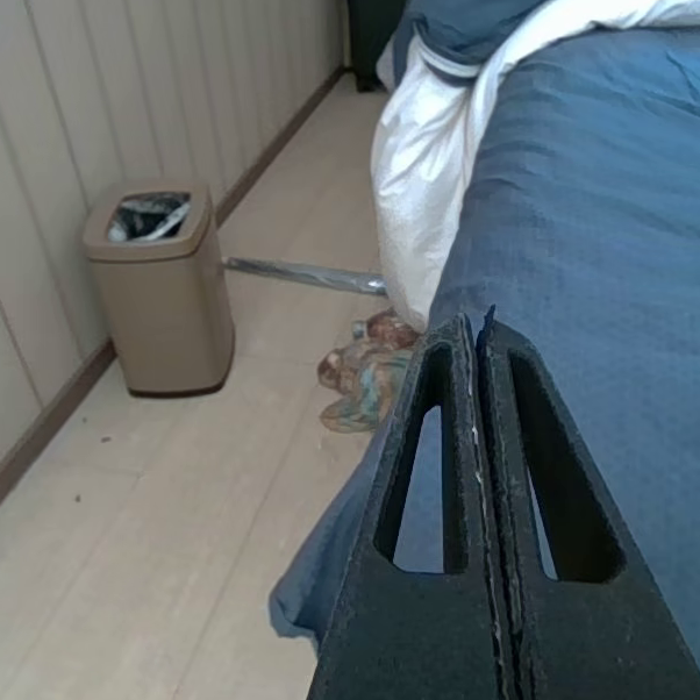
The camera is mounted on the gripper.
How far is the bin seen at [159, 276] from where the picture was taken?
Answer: 966 mm from the camera.
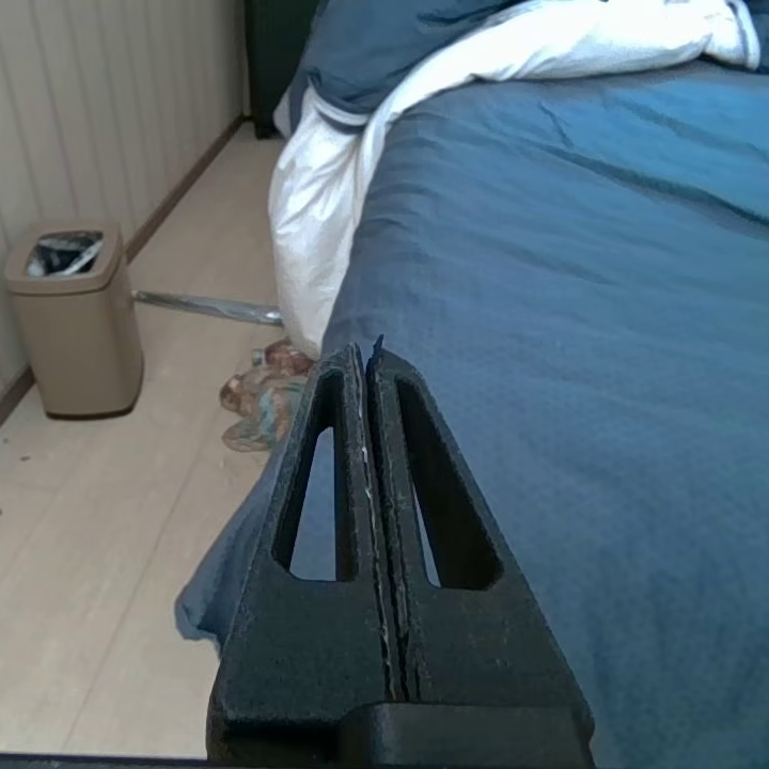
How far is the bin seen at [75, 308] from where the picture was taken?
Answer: 965 mm from the camera.
